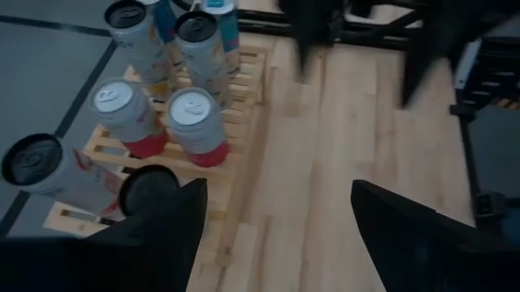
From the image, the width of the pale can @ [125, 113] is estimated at 61 mm.
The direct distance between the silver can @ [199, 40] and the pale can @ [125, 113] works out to 126 mm.
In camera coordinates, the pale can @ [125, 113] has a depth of 319 mm.
